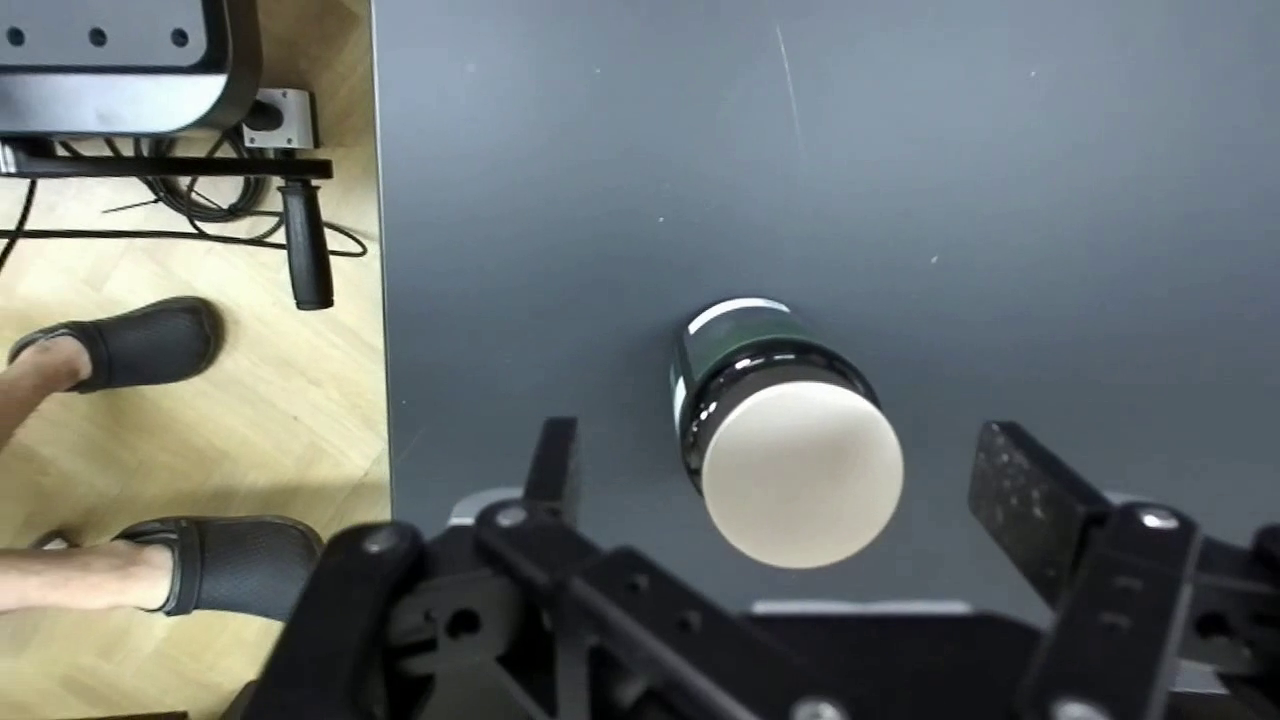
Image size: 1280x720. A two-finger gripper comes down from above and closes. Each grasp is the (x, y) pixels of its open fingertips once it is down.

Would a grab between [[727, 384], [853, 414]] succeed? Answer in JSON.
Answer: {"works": false, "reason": "too_narrow"}

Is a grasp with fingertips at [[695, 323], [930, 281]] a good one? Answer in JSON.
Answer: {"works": false, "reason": "slips"}

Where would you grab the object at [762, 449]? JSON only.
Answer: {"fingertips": [[661, 496], [901, 372]]}

